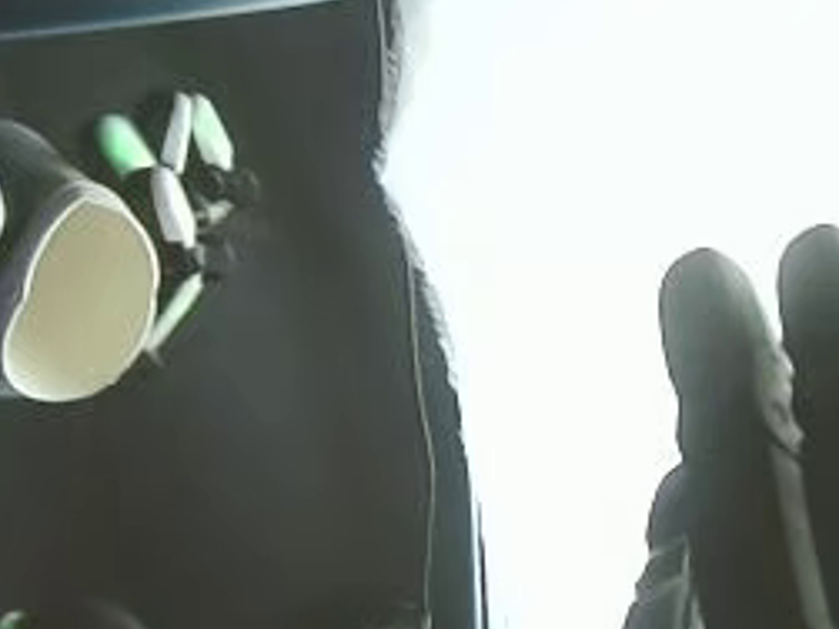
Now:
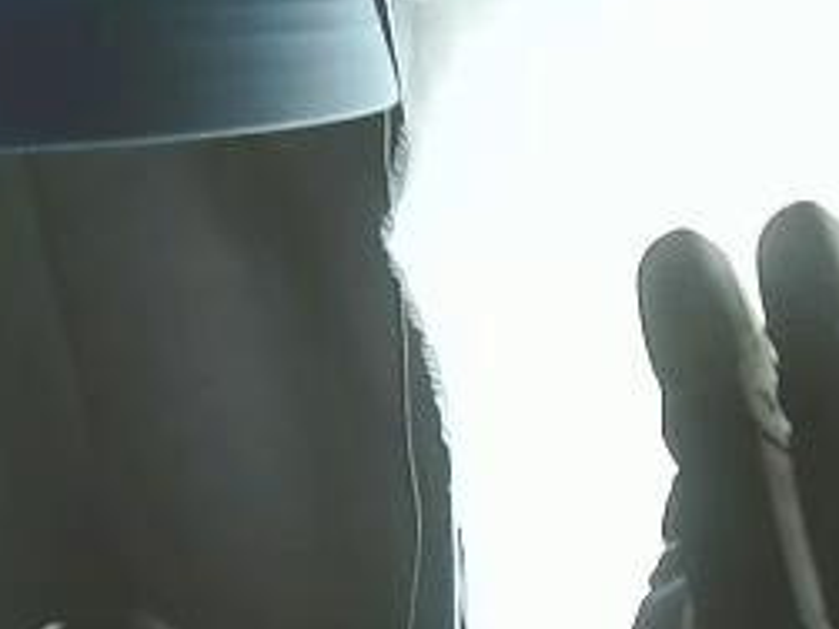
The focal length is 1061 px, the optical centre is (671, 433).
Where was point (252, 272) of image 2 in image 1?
[248, 216]
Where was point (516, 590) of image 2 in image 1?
[533, 536]
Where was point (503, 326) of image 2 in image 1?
[506, 259]
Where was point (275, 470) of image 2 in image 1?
[283, 420]
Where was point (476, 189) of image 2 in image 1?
[472, 114]
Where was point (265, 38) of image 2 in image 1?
out of view
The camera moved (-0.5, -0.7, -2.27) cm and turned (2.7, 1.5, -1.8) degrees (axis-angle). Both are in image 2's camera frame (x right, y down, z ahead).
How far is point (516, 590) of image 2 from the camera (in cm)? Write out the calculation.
Same point in image 1: (533, 536)
Lens distortion: small
Corrected for the turn = (533, 536) rotated by (-2.7, -1.5, 1.8) degrees = (500, 582)
Shift in x = 500 − 516 = -16 px
Pixels from centre = 500 − 671 = -171 px
Depth = (focal length × move right − pixels from centre × move ahead) / shift = (1061 × (-0.5) − (-171) × (-2.27)) / (-16) = (-530.5 − 388.17) / (-16) = -918.67 / (-16) = 57.4 cm
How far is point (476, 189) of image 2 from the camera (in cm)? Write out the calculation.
Same point in image 1: (472, 114)
Lens distortion: small
Corrected for the turn = (472, 114) rotated by (-2.7, -1.5, 1.8) degrees = (455, 160)
Shift in y = 160 − 189 = -29 px
Pixels from centre = 160 − 433 = -273 px
Depth = (focal length × move down − pixels from centre × move ahead) / shift = (1061 × (-0.7) − (-273) × (-2.27)) / (-29) = (-742.7 − 619.71) / (-29) = -1362.41 / (-29) = 47.0 cm
